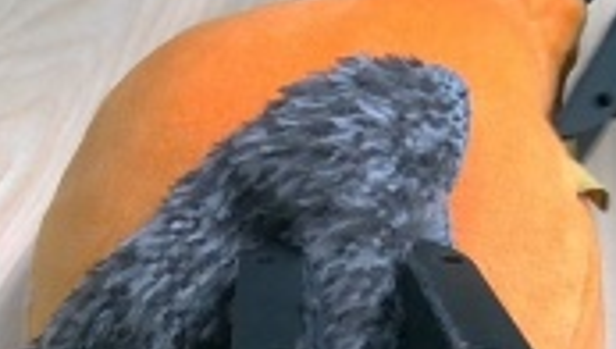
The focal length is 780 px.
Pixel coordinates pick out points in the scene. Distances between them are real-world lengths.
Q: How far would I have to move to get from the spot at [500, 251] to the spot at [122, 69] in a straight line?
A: Approximately 20.1 cm.
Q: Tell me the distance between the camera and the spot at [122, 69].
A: Approximately 28.1 cm.
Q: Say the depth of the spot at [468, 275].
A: Approximately 9.2 cm.
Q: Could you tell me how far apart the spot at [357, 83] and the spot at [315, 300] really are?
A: Approximately 3.4 cm.
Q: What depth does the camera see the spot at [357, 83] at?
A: Approximately 11.1 cm.
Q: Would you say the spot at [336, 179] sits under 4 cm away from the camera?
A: No.
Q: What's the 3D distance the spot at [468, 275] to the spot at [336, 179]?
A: Approximately 2.0 cm.
